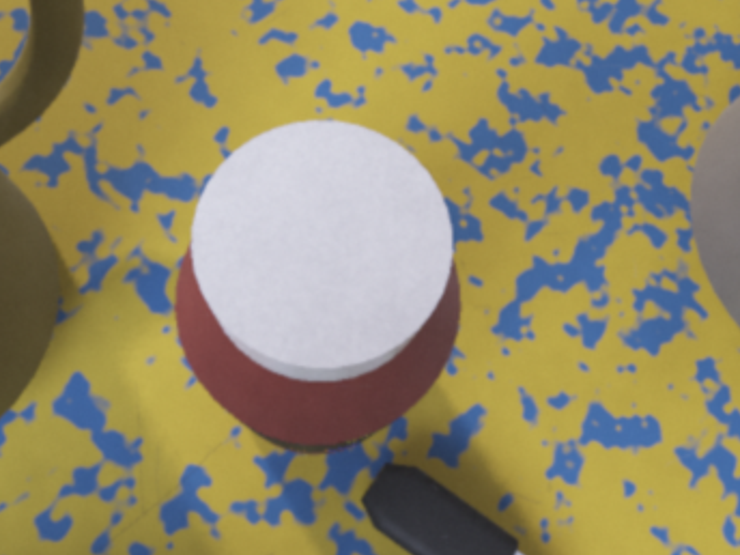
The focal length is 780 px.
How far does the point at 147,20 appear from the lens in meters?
0.21

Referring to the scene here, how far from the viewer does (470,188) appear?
20.3 cm

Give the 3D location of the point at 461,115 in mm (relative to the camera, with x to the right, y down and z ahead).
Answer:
(25, -44, 208)

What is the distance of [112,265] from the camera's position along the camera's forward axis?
0.630 ft

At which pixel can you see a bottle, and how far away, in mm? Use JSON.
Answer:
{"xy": [319, 287], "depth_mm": 90}

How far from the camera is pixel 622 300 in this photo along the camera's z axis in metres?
0.20

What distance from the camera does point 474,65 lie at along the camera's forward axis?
0.697 ft

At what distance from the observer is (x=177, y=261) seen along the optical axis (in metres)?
0.19

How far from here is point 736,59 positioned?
0.720ft

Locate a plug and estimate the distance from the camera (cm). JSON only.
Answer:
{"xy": [461, 545], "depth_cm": 16.8}

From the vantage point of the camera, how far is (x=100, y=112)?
20.1cm
